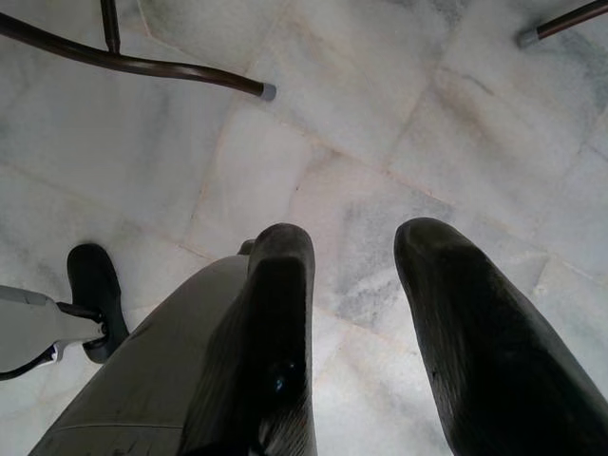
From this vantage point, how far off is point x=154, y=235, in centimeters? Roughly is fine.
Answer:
62
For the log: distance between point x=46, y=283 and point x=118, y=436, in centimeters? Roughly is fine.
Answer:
63
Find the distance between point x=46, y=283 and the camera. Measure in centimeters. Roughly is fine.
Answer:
62
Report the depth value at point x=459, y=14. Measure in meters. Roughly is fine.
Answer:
0.63
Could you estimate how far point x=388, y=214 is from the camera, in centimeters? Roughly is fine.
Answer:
63
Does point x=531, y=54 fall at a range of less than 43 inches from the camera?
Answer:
Yes
